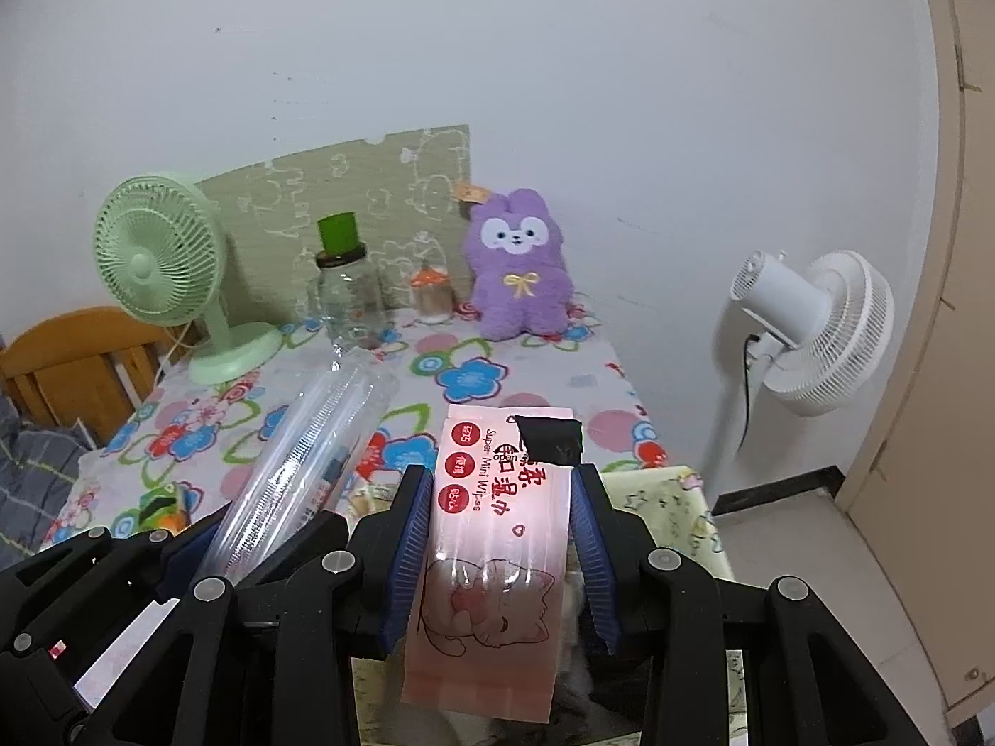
The purple plush rabbit seen at (x=512, y=247) width? 12.2 centimetres
What's the z-distance of the green desk fan seen at (x=157, y=238) from the camera? 38.8 centimetres
Find the real distance, not the image one, between the purple plush rabbit seen at (x=512, y=247) and the green desk fan seen at (x=157, y=238). 45.8 centimetres
How far is the small cartoon tissue pack seen at (x=481, y=644) from me, looking through this camera? 9.4 centimetres
Work out how far the white floor fan seen at (x=828, y=318) is from the camera's viewpoint. 52.1 centimetres
